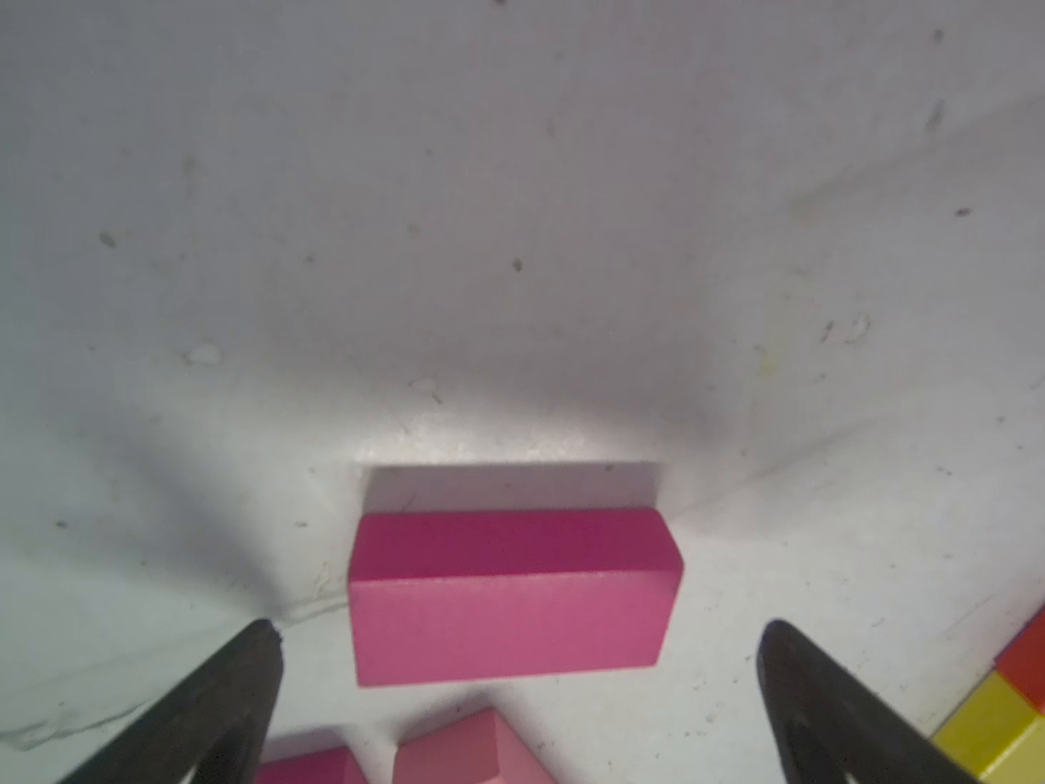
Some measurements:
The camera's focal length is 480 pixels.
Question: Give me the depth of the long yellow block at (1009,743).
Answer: Somewhere near 14.1 cm.

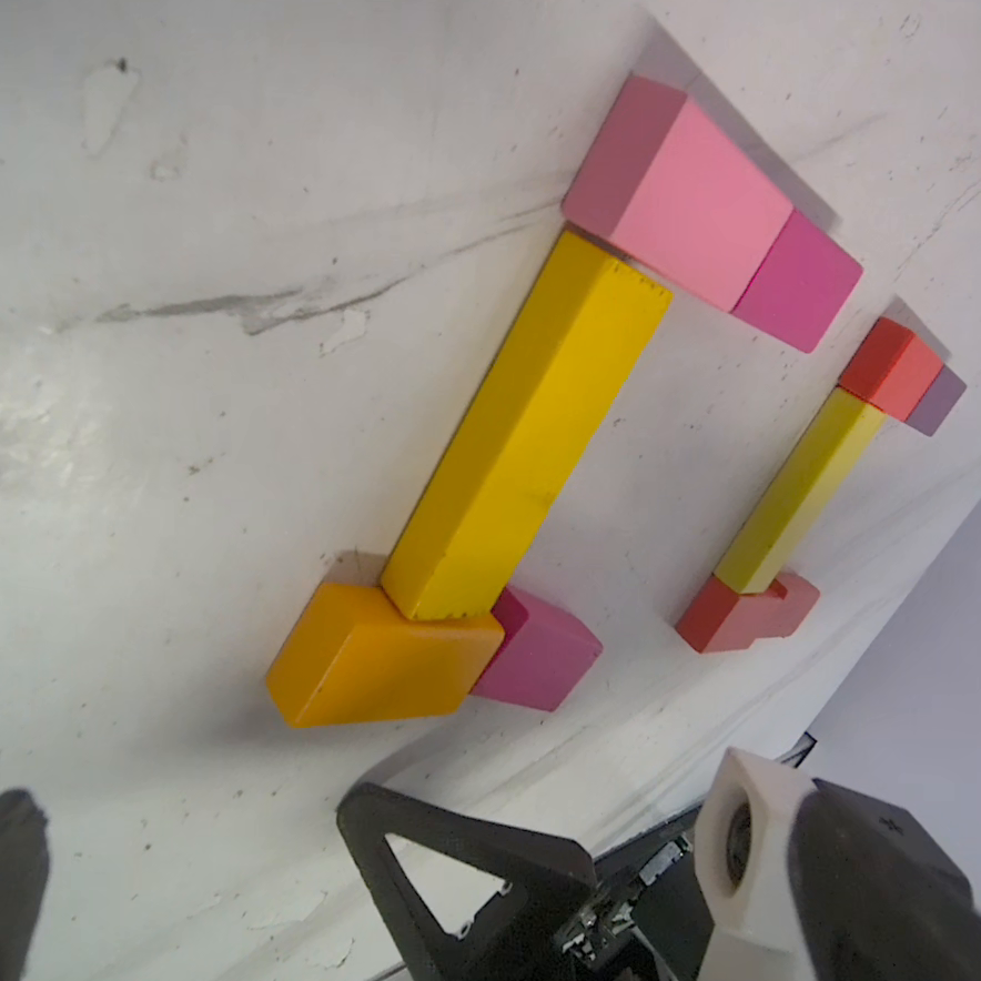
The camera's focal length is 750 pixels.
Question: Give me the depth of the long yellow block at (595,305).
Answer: Somewhere near 15.6 cm.

